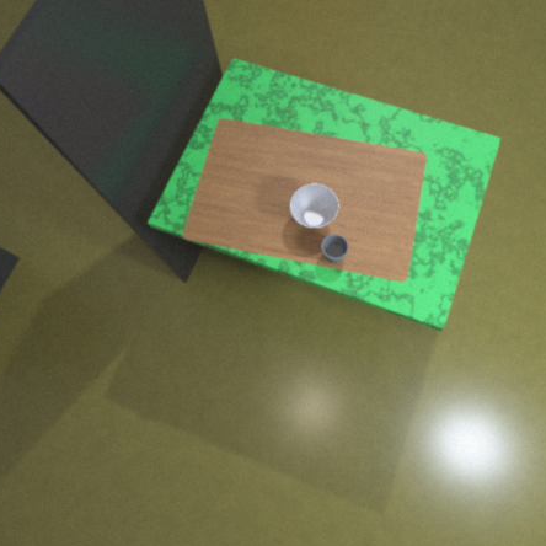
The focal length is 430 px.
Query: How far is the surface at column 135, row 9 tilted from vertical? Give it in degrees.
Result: 0
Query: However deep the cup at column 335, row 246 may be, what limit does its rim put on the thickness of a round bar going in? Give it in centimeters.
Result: 7
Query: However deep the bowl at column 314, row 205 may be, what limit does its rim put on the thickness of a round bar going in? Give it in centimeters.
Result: 13
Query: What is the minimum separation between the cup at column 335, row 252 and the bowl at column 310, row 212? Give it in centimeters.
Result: 3
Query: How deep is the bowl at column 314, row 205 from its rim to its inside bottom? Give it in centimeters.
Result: 7
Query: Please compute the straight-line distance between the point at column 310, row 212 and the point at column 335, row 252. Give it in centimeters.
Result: 14
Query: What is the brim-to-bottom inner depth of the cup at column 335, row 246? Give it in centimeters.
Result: 5
